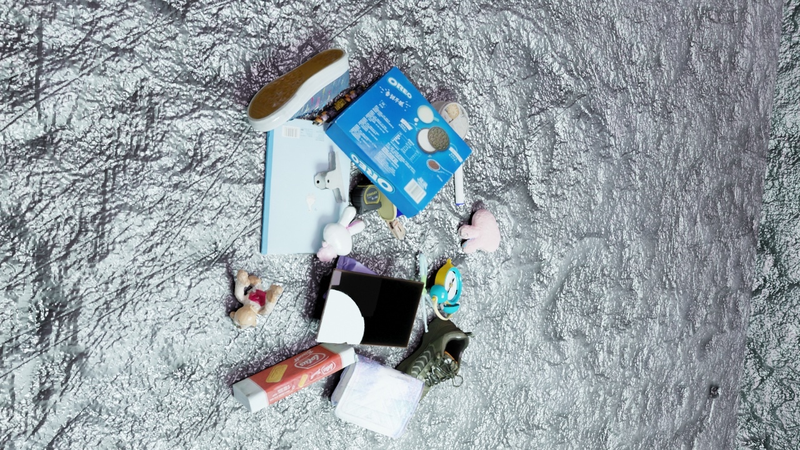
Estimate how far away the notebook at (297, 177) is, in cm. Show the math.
Edge pixels: (310, 120), (303, 253)
True size ≈ 25.1 cm
Size in the image = √((310 − 303)² + (253 − 120)²) = 133 px
Focal length ≈ 570 px
Distance from the camera = focal length × true size ÷ size in the image = 570 × 25.1 ÷ 133 = 107.6 cm
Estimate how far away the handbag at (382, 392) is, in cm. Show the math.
Edge pixels: (338, 382), (413, 413)
True size ≈ 16.4 cm
Size in the image = √((413 − 338)² + (413 − 382)²) = 81 px
Distance from the camera = focal length × true size ÷ size in the image = 570 × 16.4 ÷ 81 = 115.4 cm
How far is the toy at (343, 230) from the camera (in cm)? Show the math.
Edge pixels: (355, 207), (323, 262)
True size ≈ 12.2 cm
Size in the image = √((355 − 323)² + (262 − 207)²) = 64 px
Distance from the camera = focal length × true size ÷ size in the image = 570 × 12.2 ÷ 64 = 108.7 cm
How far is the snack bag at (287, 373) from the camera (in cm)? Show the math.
Edge pixels: (238, 400), (353, 347)
True size ≈ 23.3 cm
Size in the image = √((353 − 238)² + (400 − 347)²) = 127 px
Distance from the camera = focal length × true size ÷ size in the image = 570 × 23.3 ÷ 127 = 104.6 cm
